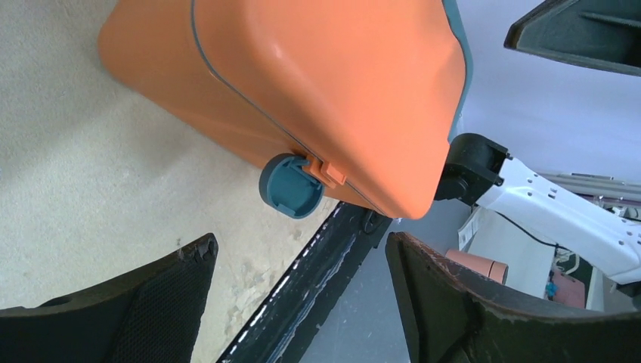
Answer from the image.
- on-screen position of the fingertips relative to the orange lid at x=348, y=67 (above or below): Below
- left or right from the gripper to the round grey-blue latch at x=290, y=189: Left
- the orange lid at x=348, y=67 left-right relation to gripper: Right
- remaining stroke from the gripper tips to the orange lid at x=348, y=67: 57 mm
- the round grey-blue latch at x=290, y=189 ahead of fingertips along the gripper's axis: 51 mm
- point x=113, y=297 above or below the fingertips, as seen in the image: Below
